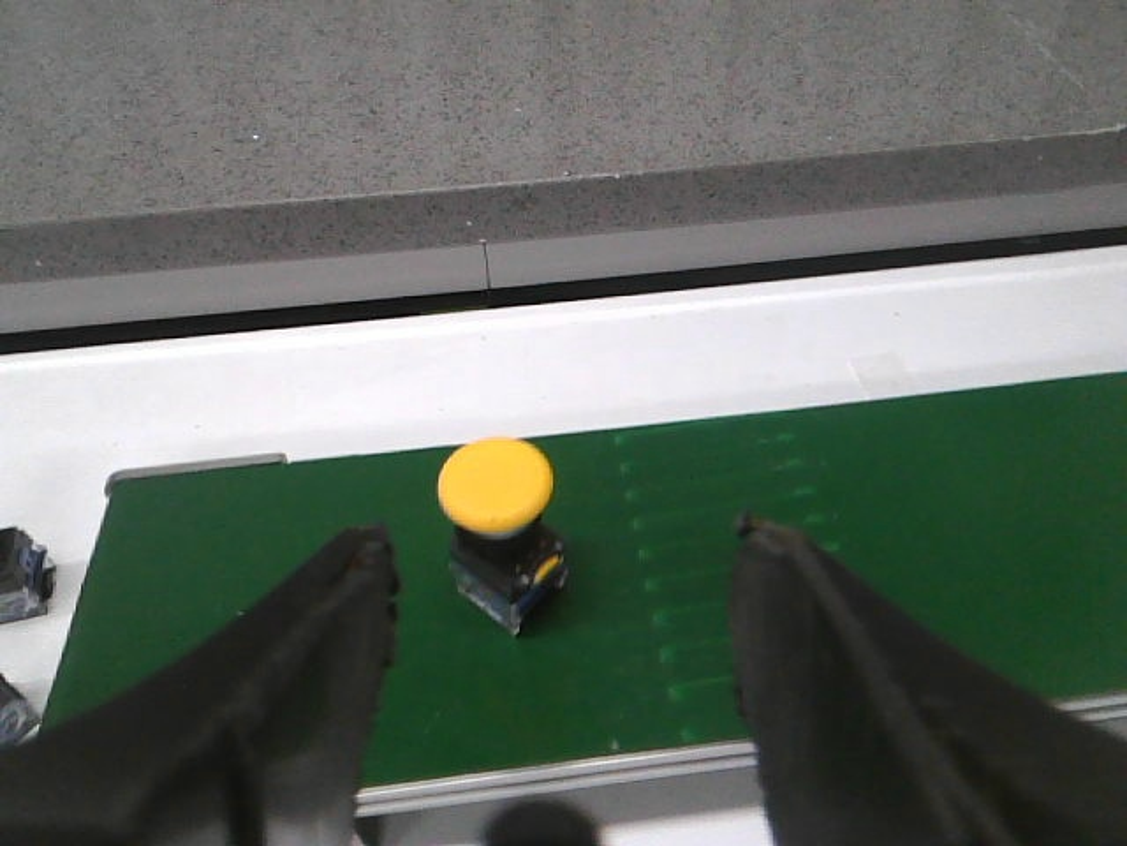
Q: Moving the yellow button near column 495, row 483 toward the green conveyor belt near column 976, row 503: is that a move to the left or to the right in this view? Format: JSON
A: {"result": "right"}
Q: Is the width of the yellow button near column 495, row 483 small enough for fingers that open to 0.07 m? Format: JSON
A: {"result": true}
